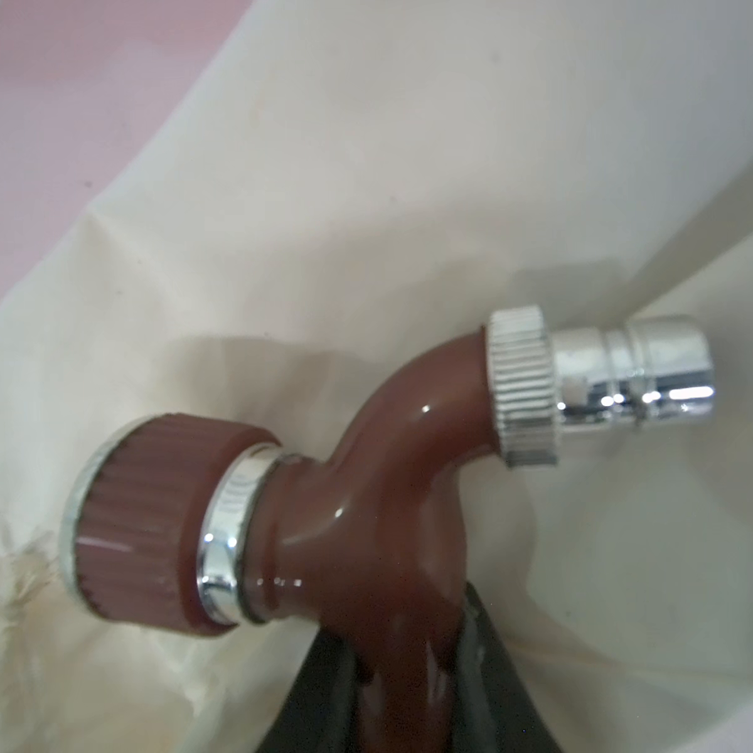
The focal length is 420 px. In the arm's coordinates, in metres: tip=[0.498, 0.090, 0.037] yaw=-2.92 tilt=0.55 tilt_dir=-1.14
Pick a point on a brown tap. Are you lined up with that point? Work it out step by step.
Brown tap: at (376, 496)
Spot straight below the gripper: (402, 607)
Offset right in the picture: about -0.002 m
Offset up in the picture: about 0.029 m
Picture right, in the arm's axes = (cos(yaw), sin(yaw)) = (cos(-2.92), sin(-2.92)) = (-0.976, -0.220)
Picture up, in the arm's axes = (-sin(yaw), cos(yaw)) = (0.220, -0.976)
Move = offset right * picture right + offset up * picture up = -0.002 * (-0.976, -0.220) + 0.029 * (0.220, -0.976) = (0.008, -0.028) m
Goal = tip + move = (0.498, 0.090) + (0.008, -0.028) = (0.506, 0.062) m
Length of the move = sqrt(0.008^2 + (-0.028)^2) = 0.029 m
Lined up (within 0.02 m)? 0.029 >= 0.02, so no
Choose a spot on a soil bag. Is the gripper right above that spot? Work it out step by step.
Soil bag: at (454, 164)
Spot straight below the gripper: (402, 607)
Offset right in the picture: about 0.011 m
Offset up in the picture: about 0.099 m
Picture right, in the arm's axes = (cos(yaw), sin(yaw)) = (cos(-2.92), sin(-2.92)) = (-0.976, -0.220)
Picture up, in the arm's axes = (-sin(yaw), cos(yaw)) = (0.220, -0.976)
Move = offset right * picture right + offset up * picture up = 0.011 * (-0.976, -0.220) + 0.099 * (0.220, -0.976) = (0.011, -0.099) m
Goal = tip + move = (0.498, 0.090) + (0.011, -0.099) = (0.509, -0.009) m
Length of the move = sqrt(0.011^2 + (-0.099)^2) = 0.100 m
Lined up (within 0.02 m)? 0.100 >= 0.02, so no
